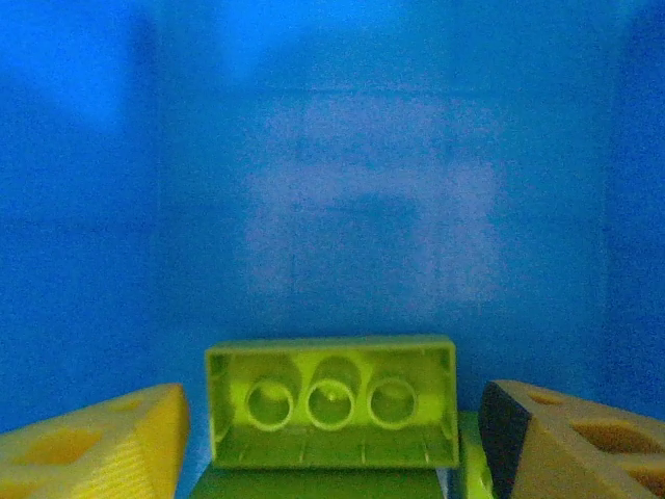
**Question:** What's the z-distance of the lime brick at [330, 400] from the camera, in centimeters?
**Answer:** Depth: 11.2 centimeters.

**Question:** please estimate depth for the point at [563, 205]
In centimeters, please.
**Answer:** Depth: 11.0 centimeters.

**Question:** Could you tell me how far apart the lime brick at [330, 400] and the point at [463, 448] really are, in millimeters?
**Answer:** Straight line: 36 millimeters.

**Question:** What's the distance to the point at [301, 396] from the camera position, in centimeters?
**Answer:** I'd say 11.3 centimeters.

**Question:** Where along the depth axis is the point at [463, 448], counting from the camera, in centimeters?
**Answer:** 10.1 centimeters from the camera.

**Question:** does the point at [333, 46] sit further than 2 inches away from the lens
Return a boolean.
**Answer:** true

